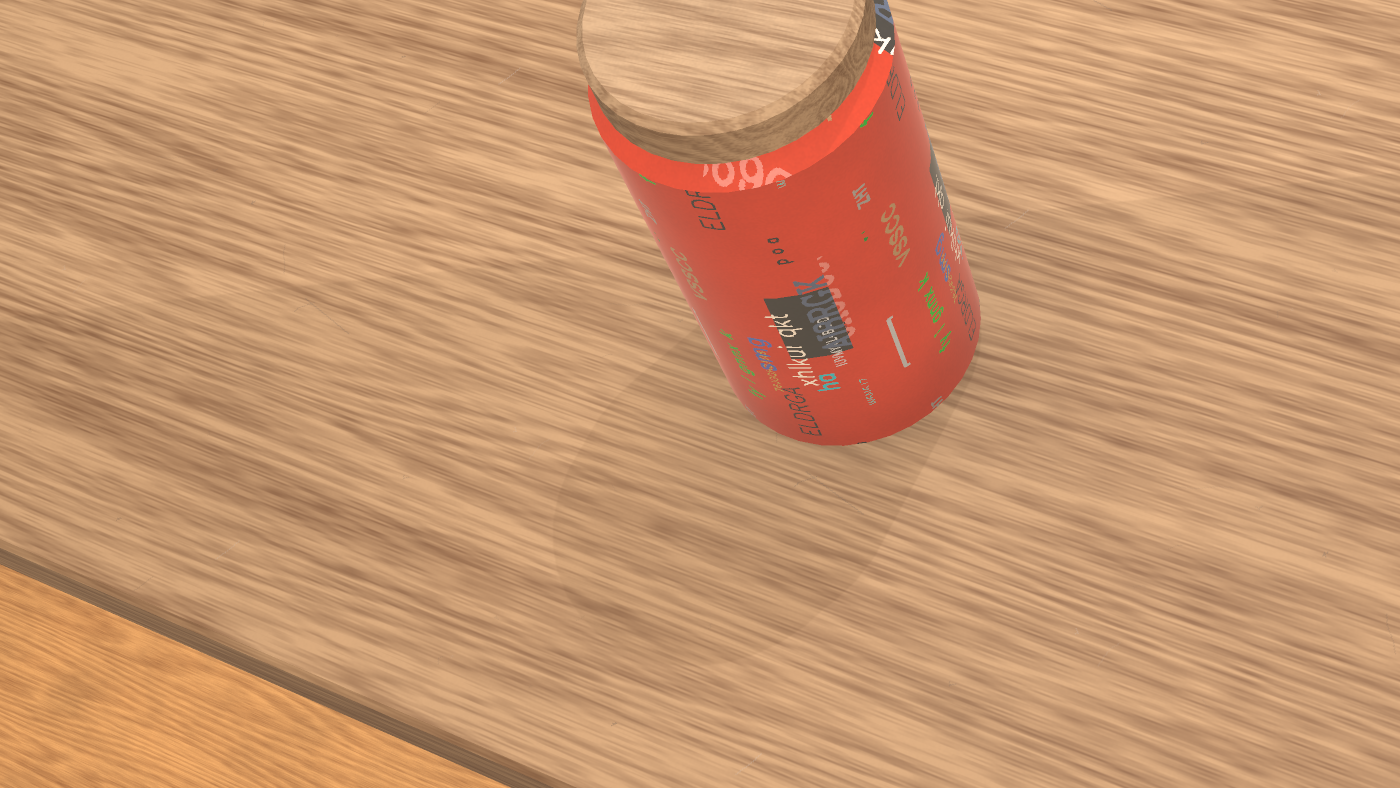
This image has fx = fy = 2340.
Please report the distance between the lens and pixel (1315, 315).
approx. 605 millimeters
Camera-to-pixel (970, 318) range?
approx. 610 millimeters
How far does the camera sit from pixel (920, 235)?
approx. 560 millimeters
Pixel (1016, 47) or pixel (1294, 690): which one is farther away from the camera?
pixel (1016, 47)
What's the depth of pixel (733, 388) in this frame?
approx. 625 millimeters
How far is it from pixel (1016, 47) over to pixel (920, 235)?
approx. 132 millimeters
